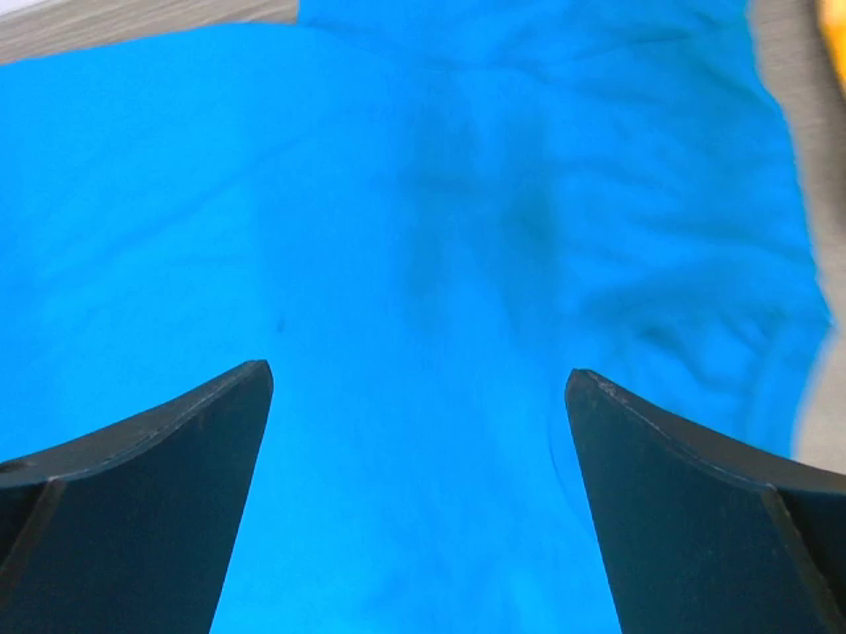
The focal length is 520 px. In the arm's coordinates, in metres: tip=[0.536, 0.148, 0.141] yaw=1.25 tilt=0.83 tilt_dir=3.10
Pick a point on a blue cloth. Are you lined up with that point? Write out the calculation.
Blue cloth: at (427, 205)
Where the gripper would land if lowered vertically: (486, 334)
Error right in the image ~ -0.031 m
Error up in the image ~ 0.065 m
Image right, in the arm's axes = (cos(yaw), sin(yaw)) = (cos(1.25), sin(1.25)) = (0.315, 0.949)
Image up, in the arm's axes = (-sin(yaw), cos(yaw)) = (-0.949, 0.315)
Move = error right * image right + error up * image up = -0.031 * (0.315, 0.949) + 0.065 * (-0.949, 0.315) = (-0.071, -0.009) m
Goal = tip + move = (0.536, 0.148) + (-0.071, -0.009) = (0.465, 0.139) m
Distance to move = sqrt((-0.071)**2 + (-0.009)**2) = 0.072 m
Lined up (within 0.02 m)? 0.072 >= 0.02, so no
